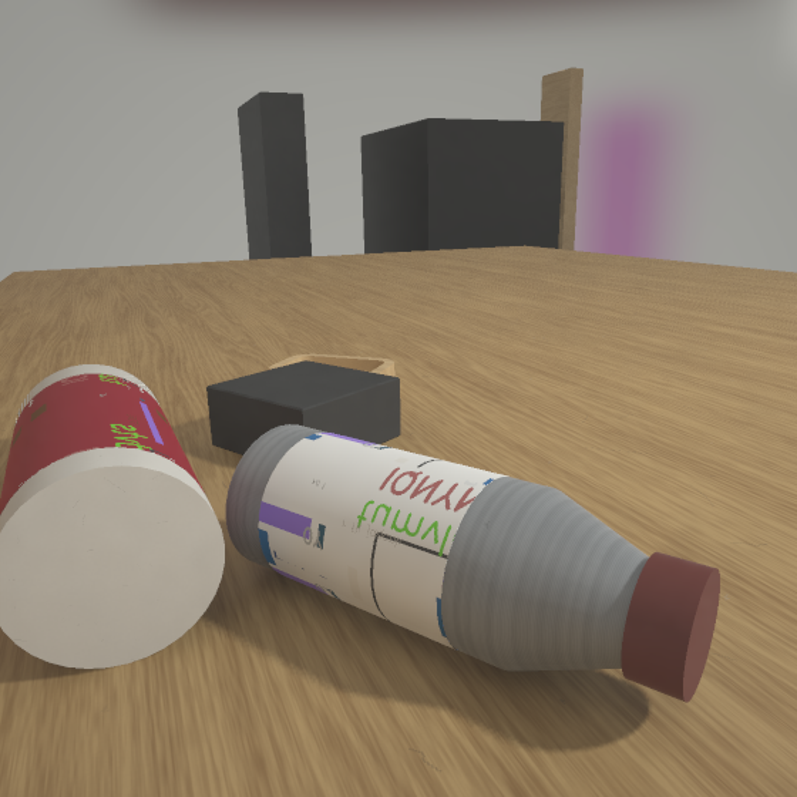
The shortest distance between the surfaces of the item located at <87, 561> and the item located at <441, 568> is 0.5 cm.
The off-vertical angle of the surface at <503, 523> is 58°.
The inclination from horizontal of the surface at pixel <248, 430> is 90°.
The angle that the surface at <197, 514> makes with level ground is 90°.
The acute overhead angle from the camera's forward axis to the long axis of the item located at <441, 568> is 53°.
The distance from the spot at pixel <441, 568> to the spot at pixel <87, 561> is 8.9 cm.
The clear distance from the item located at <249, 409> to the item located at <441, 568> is 5.4 cm.
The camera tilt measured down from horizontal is 16°.
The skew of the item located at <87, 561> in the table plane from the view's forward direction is 25°.
